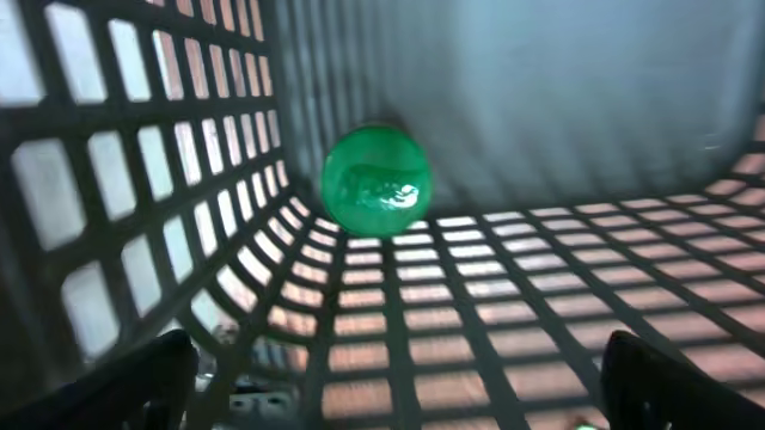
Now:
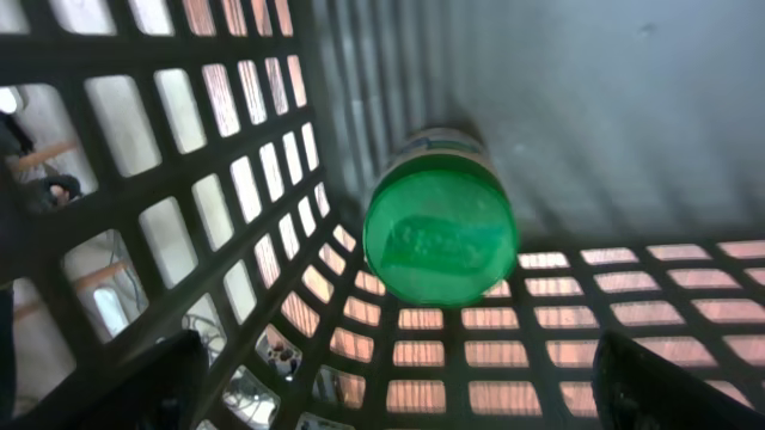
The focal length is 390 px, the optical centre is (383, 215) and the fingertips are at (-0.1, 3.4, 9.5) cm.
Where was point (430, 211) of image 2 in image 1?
[368, 160]
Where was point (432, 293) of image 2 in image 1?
[371, 225]
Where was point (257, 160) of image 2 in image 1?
[221, 126]
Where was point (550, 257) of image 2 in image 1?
[461, 219]
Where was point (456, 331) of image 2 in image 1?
[391, 263]
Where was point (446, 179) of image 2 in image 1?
[380, 137]
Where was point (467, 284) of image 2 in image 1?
[398, 216]
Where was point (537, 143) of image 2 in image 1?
[447, 134]
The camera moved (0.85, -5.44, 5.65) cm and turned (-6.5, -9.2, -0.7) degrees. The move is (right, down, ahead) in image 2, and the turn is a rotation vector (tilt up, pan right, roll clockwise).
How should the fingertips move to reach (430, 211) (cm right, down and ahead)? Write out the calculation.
Same point in image 1: (368, 160)
Lens distortion: small
Without the rotation = (368, 160) rotated by (6.5, 9.2, 0.7) degrees = (432, 113)
Parallax in y = 113 − 211 = -98 px
Pixels from centre = 113 − 215 = -102 px
Depth = (focal length × move down − pixels from centre × move ahead) / parallax = (390 × (-5.44) − (-102) × 5.65) / (-98) = (-2121.6 − (-576.3)) / (-98) = -1545.3 / (-98) = 15.8 cm
Right of the camera = (x − centre x) × depth / focal length = (430 − 383) × 15.8 / 390 = 1.9 cm
Down from the camera = (y − centre y) × depth / focal length = (211 − 215) × 15.8 / 390 = -0.2 cm
Offset = (right, down, depth) − fingertips = (1.9, -0.2, 15.8) − (-0.1, 3.4, 9.5) = (2.0, -3.6, 6.3) cm
If I closed now, would that point be between the fingertips? no
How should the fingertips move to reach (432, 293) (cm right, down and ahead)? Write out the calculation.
Same point in image 1: (371, 225)
Lens distortion: small
Without the rotation = (371, 225) rotated by (6.5, 9.2, 0.7) degrees = (434, 181)
Parallax in y = 181 − 293 = -112 px
Pixels from centre = 181 − 215 = -34 px
Depth = (focal length × move down − pixels from centre × move ahead) / parallax = (390 × (-5.44) − (-34) × 5.65) / (-112) = (-2121.6 − (-192.1)) / (-112) = -1929.5 / (-112) = 17.2 cm
Right of the camera = (x − centre x) × depth / focal length = (432 − 383) × 17.2 / 390 = 2.2 cm
Down from the camera = (y − centre y) × depth / focal length = (293 − 215) × 17.2 / 390 = 3.4 cm
Offset = (right, down, depth) − fingertips = (2.2, 3.4, 17.2) − (-0.1, 3.4, 9.5) = (2.3, 0.0, 7.7) cm
If I closed now, would that point be between the fingertips? no
